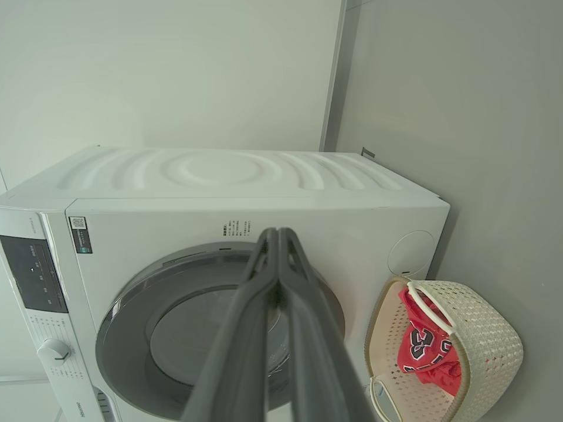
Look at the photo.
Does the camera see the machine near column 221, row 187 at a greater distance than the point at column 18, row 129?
No
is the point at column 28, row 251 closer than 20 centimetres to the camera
No
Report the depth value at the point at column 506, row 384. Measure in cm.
39.0 centimetres
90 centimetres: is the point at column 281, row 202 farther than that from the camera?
No
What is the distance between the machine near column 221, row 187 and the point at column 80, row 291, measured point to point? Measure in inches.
12.3 inches
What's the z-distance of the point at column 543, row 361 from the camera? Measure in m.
0.395 metres
